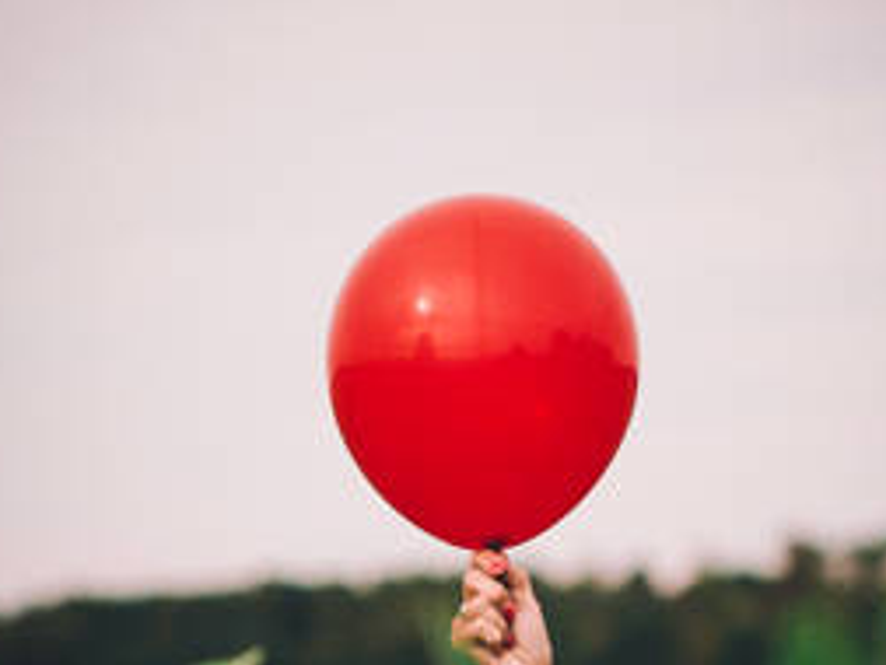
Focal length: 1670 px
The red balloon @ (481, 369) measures 0.8ft across.
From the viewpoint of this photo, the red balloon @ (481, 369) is 4.4ft away.
